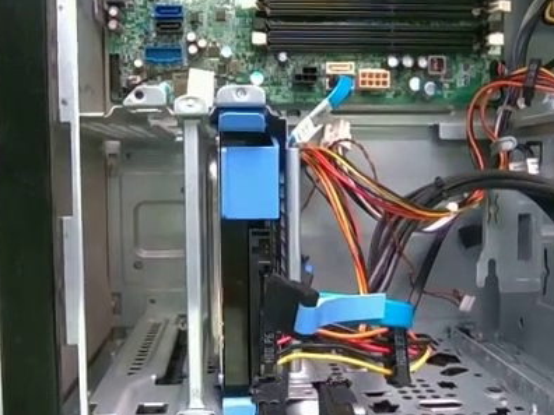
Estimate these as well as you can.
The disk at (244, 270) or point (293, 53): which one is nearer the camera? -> The disk at (244, 270).
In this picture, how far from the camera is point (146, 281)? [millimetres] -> Roughly 354 mm.
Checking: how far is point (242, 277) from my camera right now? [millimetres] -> Roughly 209 mm.
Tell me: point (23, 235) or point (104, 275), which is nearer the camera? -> Point (23, 235).
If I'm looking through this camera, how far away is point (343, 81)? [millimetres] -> Roughly 300 mm.
